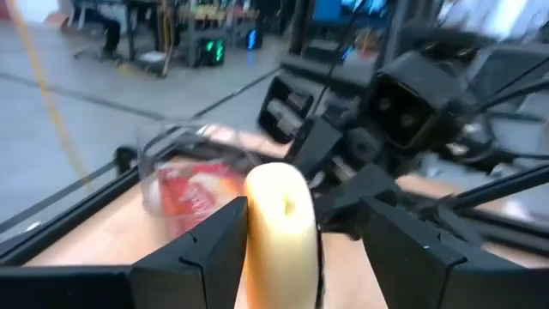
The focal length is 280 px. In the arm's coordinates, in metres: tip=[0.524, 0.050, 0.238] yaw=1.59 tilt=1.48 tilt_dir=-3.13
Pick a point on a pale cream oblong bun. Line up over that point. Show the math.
Pale cream oblong bun: at (280, 269)
Spot straight below the gripper: (302, 206)
Offset right in the picture ≈ -0.006 m
Offset up in the picture ≈ -0.019 m
Picture right, in the arm's axes = (cos(yaw), sin(yaw)) = (cos(1.59), sin(1.59)) = (-0.019, 1.000)
Picture up, in the arm's axes = (-sin(yaw), cos(yaw)) = (-1.000, -0.019)
Move = offset right · picture right + offset up · picture up = -0.006 · (-0.019, 1.000) + (-0.019) · (-1.000, -0.019) = (0.019, -0.006) m
Target = tip + move = (0.524, 0.050) + (0.019, -0.006) = (0.543, 0.044) m
Distance to move = √(0.019² + (-0.006)²) = 0.01992 m
Lined up to begin with (within 0.02 m)? 0.01992 < 0.02, so yes
